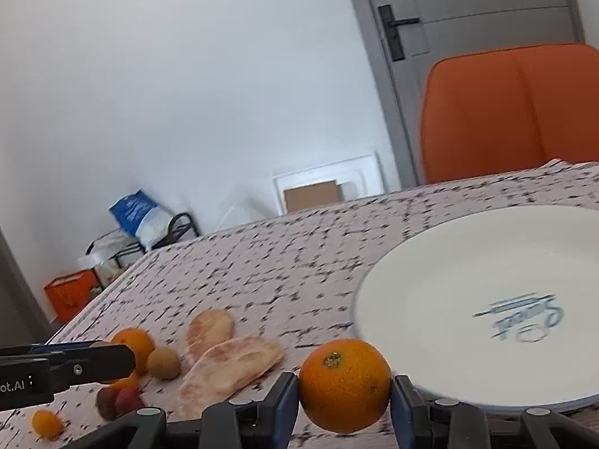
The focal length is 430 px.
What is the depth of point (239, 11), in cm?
147.0
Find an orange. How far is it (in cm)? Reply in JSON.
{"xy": [346, 379], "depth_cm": 12.4}
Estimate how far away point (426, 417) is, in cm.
9.8
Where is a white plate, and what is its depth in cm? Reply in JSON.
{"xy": [510, 310], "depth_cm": 26.0}
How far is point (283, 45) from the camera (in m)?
1.529
